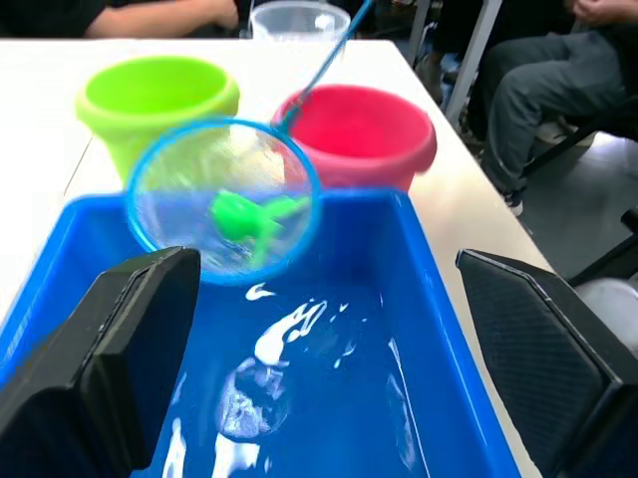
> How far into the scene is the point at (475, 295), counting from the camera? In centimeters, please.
8.9
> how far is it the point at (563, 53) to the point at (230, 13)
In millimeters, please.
833
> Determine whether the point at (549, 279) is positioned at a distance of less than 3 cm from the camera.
Nope.
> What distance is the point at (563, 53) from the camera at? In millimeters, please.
978
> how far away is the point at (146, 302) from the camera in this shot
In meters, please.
0.063
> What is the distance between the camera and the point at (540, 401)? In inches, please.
2.6
